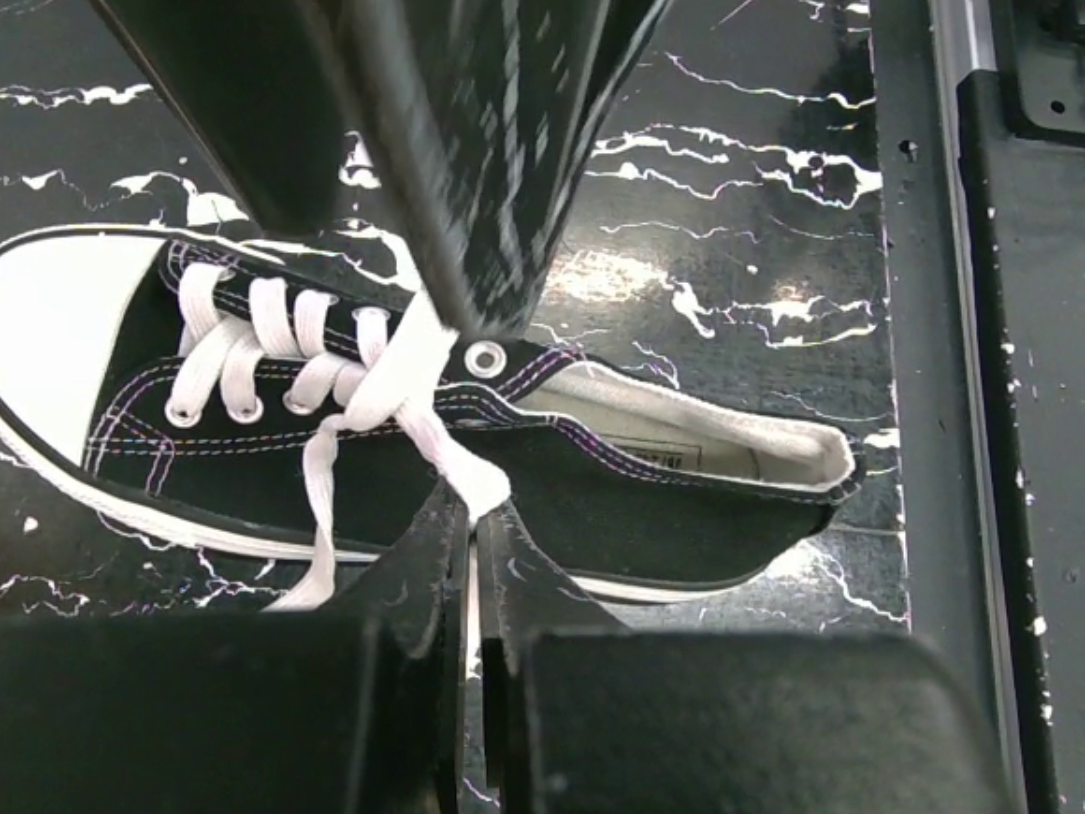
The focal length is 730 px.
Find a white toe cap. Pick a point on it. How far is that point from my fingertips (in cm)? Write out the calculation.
Where the fingertips would meet: pixel (479, 503), depth ~ 14.9 cm
White toe cap: pixel (47, 298), depth ~ 20.3 cm
Ahead = object depth - fingertip depth = 20.3 - 14.9 = 5.4 cm
Right of the fingertips ~ -12.2 cm
Down from the fingertips ~ -5.0 cm
Distance = sqrt(ahead**2 + right**2 + down**2) = sqrt(5.4**2 + (-12.2)**2 + (-5.0)**2) = 14.2 cm
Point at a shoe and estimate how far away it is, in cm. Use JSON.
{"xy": [105, 347], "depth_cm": 19.9}
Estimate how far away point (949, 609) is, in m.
0.25
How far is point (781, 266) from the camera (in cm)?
27.3
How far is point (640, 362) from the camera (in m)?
0.26
